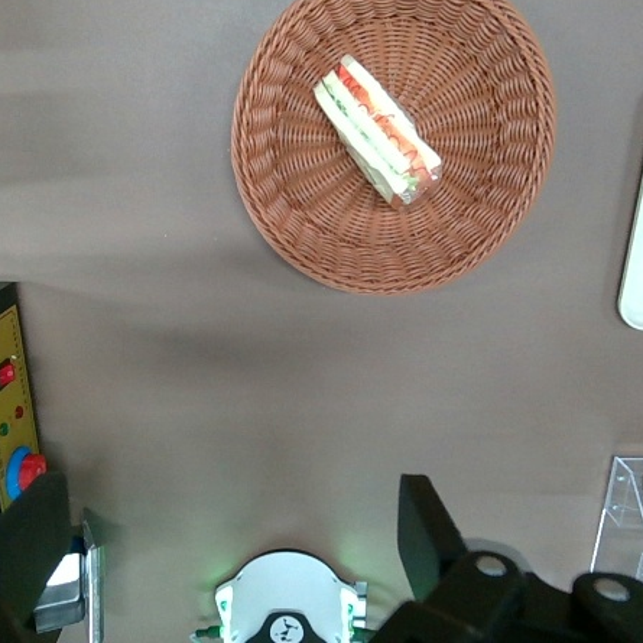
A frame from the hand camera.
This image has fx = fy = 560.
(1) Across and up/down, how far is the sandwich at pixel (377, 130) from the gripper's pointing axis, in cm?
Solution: Move the gripper 9.5 centimeters right and 14.3 centimeters up.
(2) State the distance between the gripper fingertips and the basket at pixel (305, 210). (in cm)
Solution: Approximately 43.8 centimeters.
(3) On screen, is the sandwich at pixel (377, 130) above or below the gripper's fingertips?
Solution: In the photo, the sandwich at pixel (377, 130) is above the gripper's fingertips.
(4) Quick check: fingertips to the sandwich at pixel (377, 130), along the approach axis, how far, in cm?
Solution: Still 32.6 centimeters.
